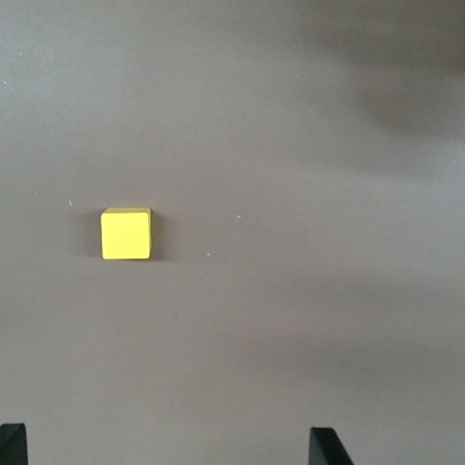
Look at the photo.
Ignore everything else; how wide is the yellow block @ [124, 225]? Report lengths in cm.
That'd be about 4.9 cm.

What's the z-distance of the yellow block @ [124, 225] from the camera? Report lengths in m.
0.502 m from the camera.

